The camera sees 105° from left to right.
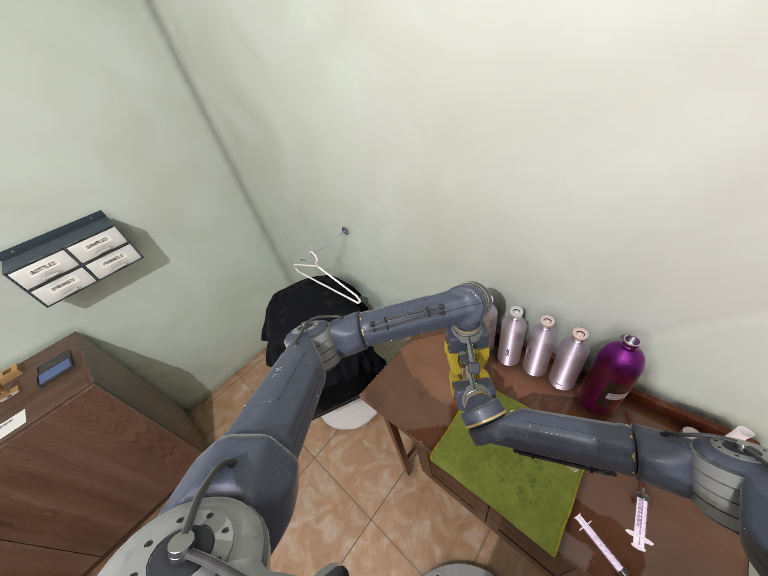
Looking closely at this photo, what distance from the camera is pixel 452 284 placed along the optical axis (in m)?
0.983

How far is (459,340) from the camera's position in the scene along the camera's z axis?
676 mm

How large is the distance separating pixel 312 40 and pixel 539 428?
1030 mm

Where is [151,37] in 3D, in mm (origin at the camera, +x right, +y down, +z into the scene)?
(-927, -999, 1183)

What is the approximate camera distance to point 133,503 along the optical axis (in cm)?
131.1

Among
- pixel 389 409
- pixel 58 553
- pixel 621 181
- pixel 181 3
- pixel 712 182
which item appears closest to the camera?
pixel 712 182

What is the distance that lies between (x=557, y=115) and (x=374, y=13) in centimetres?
43.6

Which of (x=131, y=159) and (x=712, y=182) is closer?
(x=712, y=182)

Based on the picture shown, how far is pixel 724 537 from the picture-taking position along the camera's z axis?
0.556 m

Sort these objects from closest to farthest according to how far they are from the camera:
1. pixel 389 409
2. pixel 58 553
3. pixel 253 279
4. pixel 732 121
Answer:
pixel 732 121 < pixel 389 409 < pixel 58 553 < pixel 253 279

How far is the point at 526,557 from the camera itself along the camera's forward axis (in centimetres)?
103.8

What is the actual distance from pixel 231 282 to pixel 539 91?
175.2 centimetres

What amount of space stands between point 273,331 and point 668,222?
1.175m

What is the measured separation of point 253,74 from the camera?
100.3 centimetres

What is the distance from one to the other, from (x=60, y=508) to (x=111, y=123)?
1483 millimetres

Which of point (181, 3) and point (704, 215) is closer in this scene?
point (704, 215)

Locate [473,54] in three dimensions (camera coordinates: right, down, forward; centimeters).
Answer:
(16.6, -43.4, 55.1)

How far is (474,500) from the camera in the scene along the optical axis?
3.418 ft

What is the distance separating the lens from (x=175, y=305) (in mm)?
1585

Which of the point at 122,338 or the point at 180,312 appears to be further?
the point at 180,312

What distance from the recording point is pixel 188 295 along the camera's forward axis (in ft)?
5.304

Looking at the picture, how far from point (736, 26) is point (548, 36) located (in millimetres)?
216

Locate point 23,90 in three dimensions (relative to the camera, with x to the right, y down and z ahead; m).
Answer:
(-1.217, -0.667, 1.002)
